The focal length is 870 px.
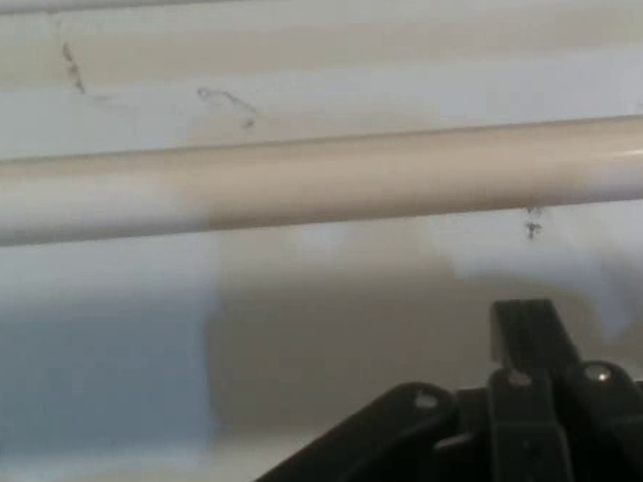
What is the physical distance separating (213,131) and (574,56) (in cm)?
14.7

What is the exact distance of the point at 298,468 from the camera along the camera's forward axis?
0.385ft

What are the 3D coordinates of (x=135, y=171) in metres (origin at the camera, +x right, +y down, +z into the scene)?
(-0.039, -0.014, 0.184)

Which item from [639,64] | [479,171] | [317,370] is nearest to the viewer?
[479,171]

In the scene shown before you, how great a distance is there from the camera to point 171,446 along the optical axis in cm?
27.6

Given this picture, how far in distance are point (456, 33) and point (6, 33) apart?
186 millimetres

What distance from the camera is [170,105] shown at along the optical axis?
0.344m

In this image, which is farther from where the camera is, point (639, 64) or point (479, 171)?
point (639, 64)

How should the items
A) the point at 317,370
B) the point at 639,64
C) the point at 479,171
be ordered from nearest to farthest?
1. the point at 479,171
2. the point at 317,370
3. the point at 639,64

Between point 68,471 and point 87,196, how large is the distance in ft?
0.412

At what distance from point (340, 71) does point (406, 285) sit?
100 millimetres

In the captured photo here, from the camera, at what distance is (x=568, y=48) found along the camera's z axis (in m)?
0.345

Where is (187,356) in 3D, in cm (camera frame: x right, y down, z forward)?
(-4.4, 3.8, 29.1)

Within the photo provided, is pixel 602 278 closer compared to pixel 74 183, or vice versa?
pixel 74 183

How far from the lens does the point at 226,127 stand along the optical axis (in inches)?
13.29

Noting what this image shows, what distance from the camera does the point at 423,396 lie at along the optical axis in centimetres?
13.5

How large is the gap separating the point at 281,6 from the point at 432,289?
14.6cm

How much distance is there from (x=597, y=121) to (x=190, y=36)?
0.719ft

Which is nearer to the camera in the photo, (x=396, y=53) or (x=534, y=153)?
(x=534, y=153)

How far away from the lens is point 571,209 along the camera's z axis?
30.8 cm

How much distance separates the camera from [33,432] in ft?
0.926

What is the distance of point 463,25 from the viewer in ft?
1.164

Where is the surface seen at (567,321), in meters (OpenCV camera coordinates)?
(0.082, 0.027, 0.287)
